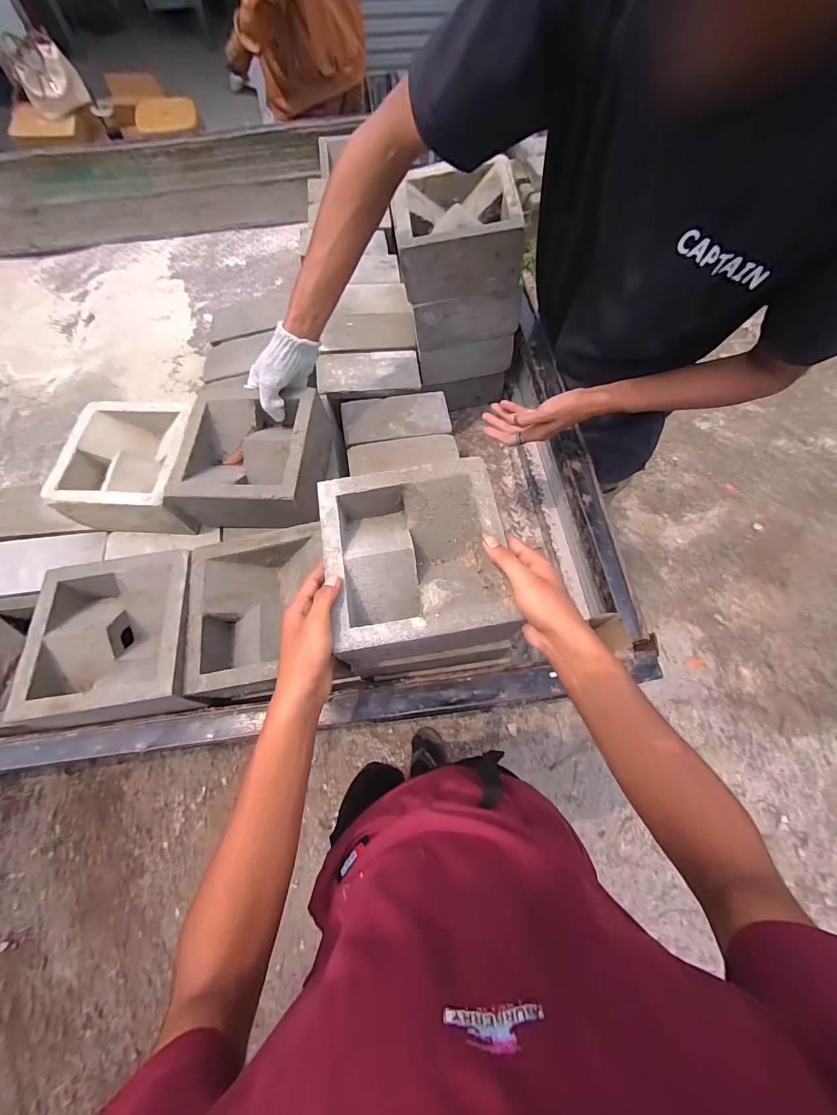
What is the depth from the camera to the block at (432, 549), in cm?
46.8
